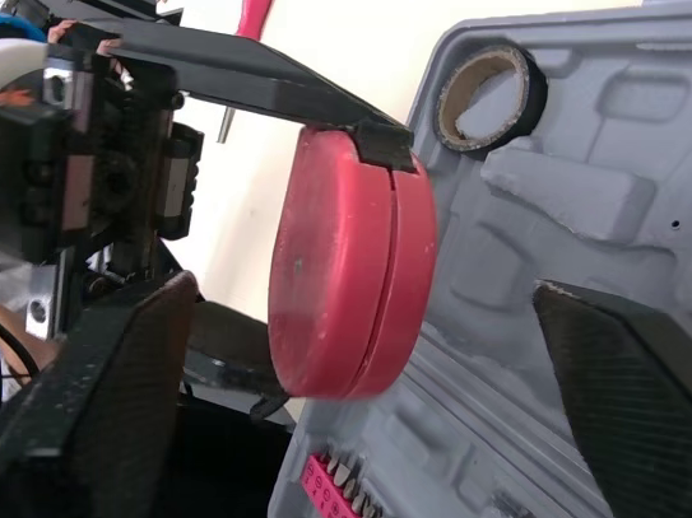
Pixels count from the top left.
* **point (472,481) depth (from camera):** 0.166 m
* **z offset point (478,77) from point (170,280):** 0.099 m
* **farther object (point (653,467) | point (473,87)):** point (473,87)
* **point (170,280) to point (653,467) dist:** 0.081 m
* **spatial distance point (622,192) to point (473,87):** 0.080 m
* **farther of point (461,395) and point (622,192):** point (461,395)
